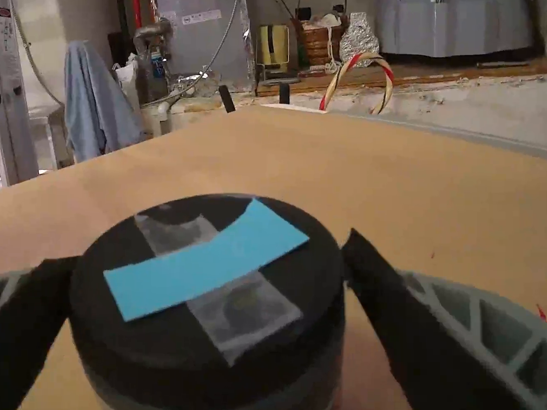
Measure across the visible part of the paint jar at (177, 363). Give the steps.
Real span ≈ 6.1 cm
Opposite edges: (82, 363), (340, 363)
Span in pixels = 340 - 82 = 258 px
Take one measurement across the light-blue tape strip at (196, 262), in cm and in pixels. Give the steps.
Real span ≈ 5.2 cm
Opposite edges: (116, 301), (284, 220)
Span in pixels = √((284 - 116)² + (301 - 220)²) = 187 px
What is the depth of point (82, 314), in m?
0.091
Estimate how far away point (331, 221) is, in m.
0.255
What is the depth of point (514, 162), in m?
0.285
